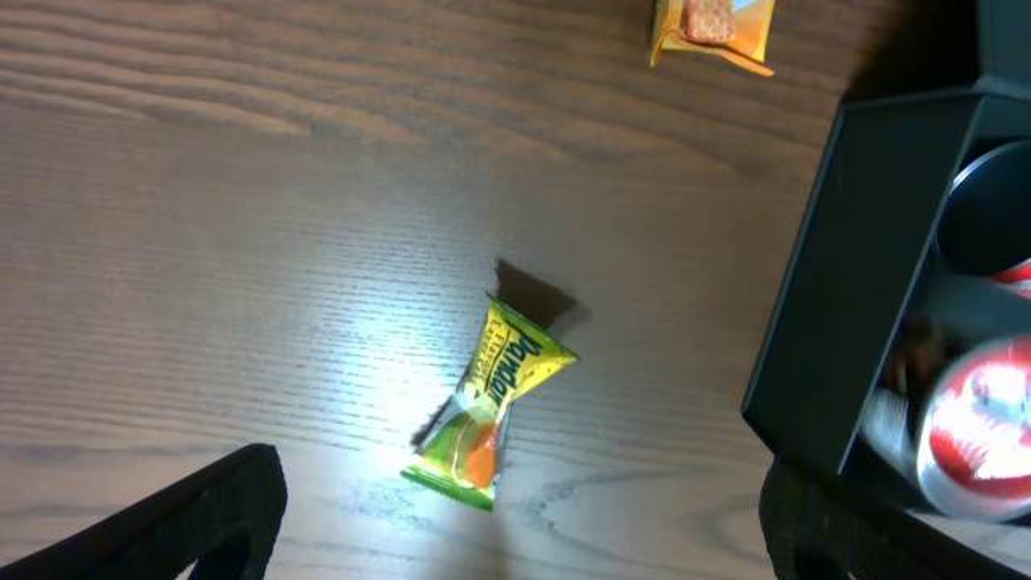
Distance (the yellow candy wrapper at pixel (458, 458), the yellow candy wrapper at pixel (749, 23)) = 10 in
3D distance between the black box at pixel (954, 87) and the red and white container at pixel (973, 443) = 6 in
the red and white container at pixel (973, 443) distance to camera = 9 in
